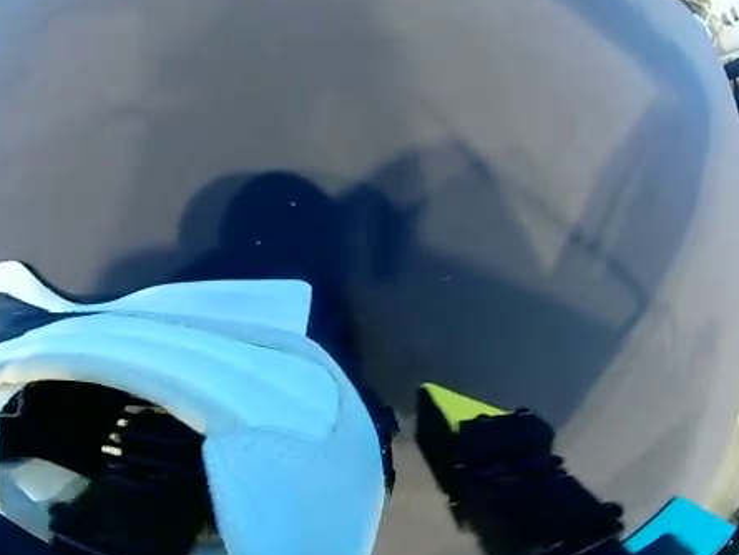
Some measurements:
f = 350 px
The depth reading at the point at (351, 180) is 14.8 centimeters.
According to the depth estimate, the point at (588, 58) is 17.4 centimeters from the camera.
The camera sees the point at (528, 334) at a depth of 17.0 centimeters.
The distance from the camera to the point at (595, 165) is 17.5 centimeters.
